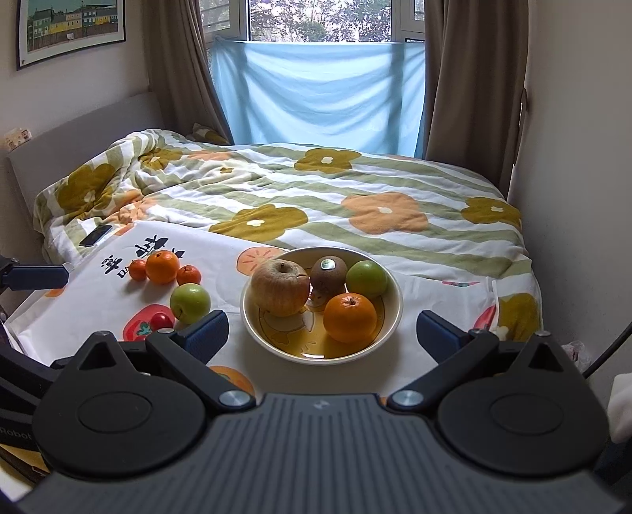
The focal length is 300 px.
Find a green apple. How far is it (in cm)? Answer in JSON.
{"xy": [189, 302], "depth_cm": 33.9}
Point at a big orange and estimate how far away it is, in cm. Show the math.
Location: (350, 316)
Endpoints: (323, 317), (377, 317)
Span in pixels = 377 − 323 = 54 px
Real span ≈ 6.0 cm
Distance = focal length × real span / span in pixels = 300 × 6.0 / 54 = 33.3 cm
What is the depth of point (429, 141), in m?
1.379
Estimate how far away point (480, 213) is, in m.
0.912
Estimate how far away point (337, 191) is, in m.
1.059
